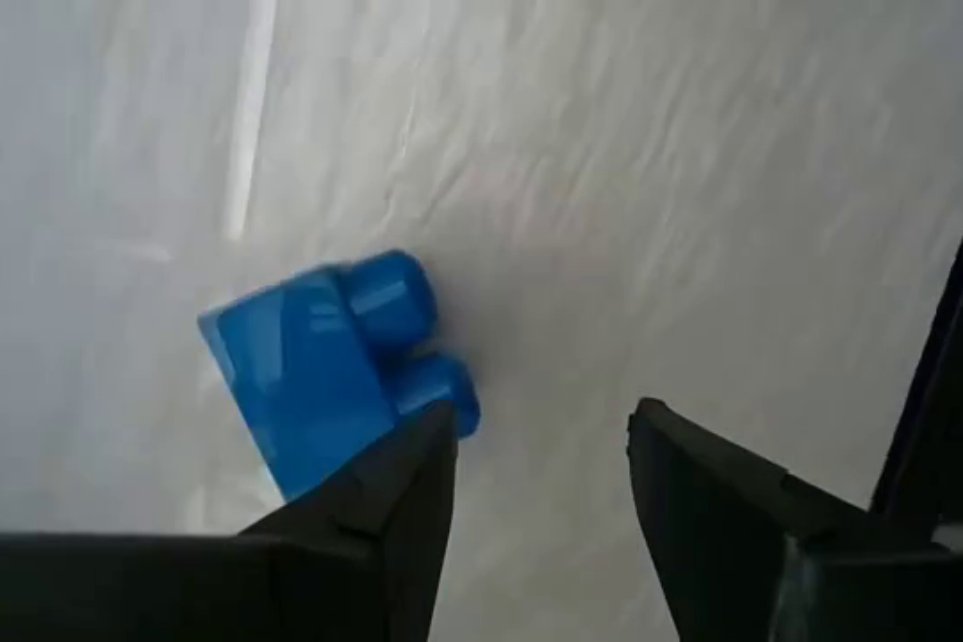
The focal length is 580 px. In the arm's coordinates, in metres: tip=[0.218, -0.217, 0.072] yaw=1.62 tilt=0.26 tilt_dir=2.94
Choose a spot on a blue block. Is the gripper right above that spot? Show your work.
Blue block: pixel (332, 364)
Spot straight below the gripper: (487, 362)
Gap right in the picture ~ -0.044 m
Gap up in the picture ~ 0.005 m
Picture right, in the arm's axes = (cos(yaw), sin(yaw)) = (cos(1.62), sin(1.62)) = (-0.049, 0.999)
Picture up, in the arm's axes = (-sin(yaw), cos(yaw)) = (-0.999, -0.049)
Move = gap right * picture right + gap up * picture up = -0.044 * (-0.049, 0.999) + 0.005 * (-0.999, -0.049) = (-0.003, -0.044) m
New position = tip + move = (0.218, -0.217) + (-0.003, -0.044) = (0.215, -0.261) m
Distance to move = sqrt((-0.003)**2 + (-0.044)**2) = 0.044 m
Lined up (within 0.02 m)? 0.044 >= 0.02, so no
